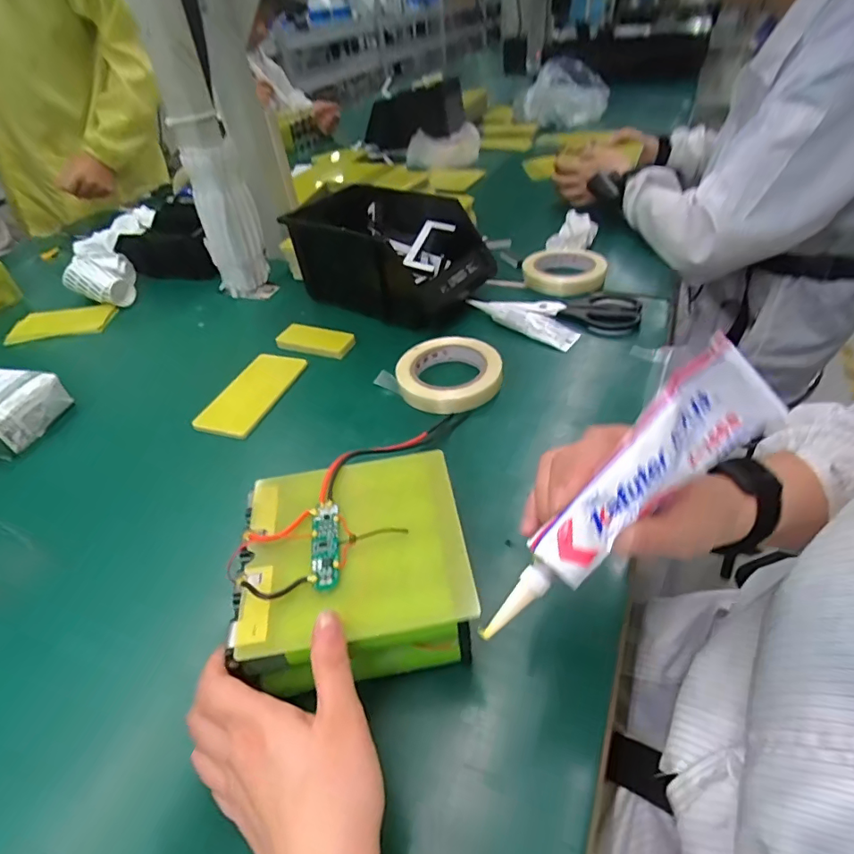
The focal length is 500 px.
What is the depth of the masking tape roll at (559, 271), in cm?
73.3
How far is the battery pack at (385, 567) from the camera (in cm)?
34.5
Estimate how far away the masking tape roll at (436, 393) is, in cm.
55.9
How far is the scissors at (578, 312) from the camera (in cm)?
66.0
